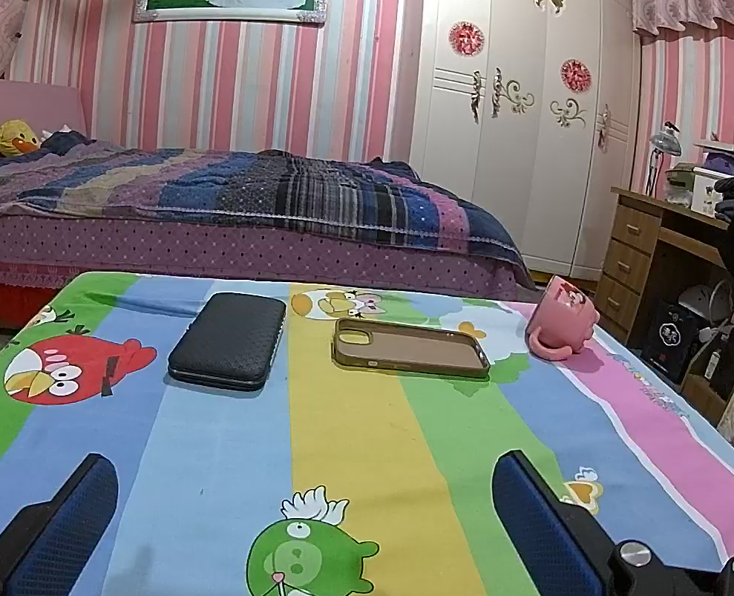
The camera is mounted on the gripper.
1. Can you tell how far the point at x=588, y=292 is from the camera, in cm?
About 286.7 centimetres.
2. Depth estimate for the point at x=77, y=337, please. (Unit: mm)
363 millimetres or so.
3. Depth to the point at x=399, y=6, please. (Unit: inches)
About 107.2 inches from the camera.
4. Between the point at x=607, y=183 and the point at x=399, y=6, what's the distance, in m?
Approximately 1.818 metres.
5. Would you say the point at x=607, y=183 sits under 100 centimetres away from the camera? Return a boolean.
false
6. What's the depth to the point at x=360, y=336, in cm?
45.1 centimetres, roughly.
